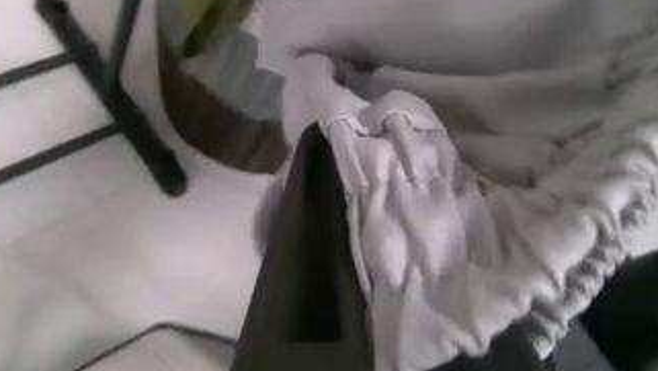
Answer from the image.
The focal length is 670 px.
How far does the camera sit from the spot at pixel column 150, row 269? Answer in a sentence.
The spot at pixel column 150, row 269 appears at a camera distance of 0.952 meters.

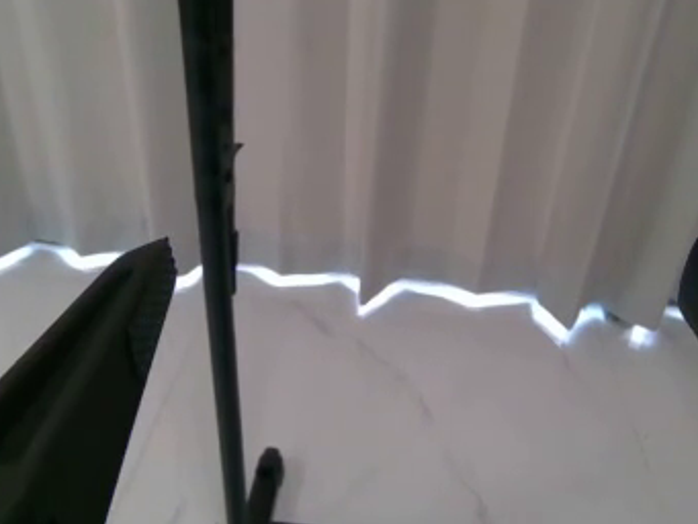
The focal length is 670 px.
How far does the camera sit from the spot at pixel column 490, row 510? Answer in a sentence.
The spot at pixel column 490, row 510 appears at a camera distance of 0.982 meters.

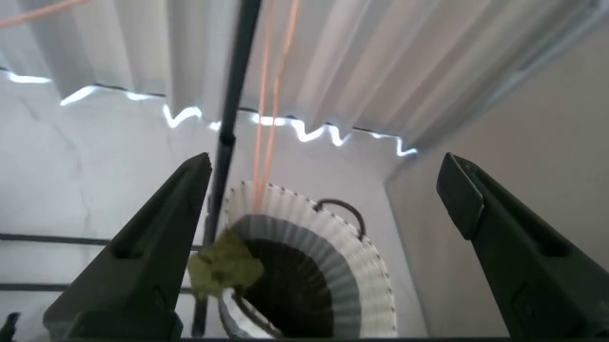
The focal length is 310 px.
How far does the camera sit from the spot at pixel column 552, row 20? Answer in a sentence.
The spot at pixel column 552, row 20 appears at a camera distance of 1.125 meters.

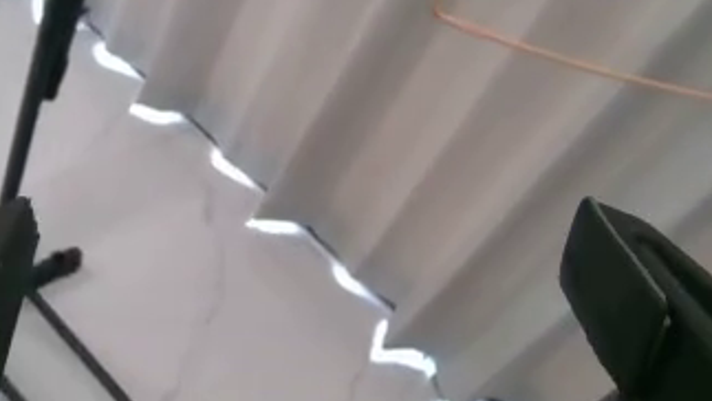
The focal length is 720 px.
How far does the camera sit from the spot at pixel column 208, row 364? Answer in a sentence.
The spot at pixel column 208, row 364 appears at a camera distance of 1.298 meters.

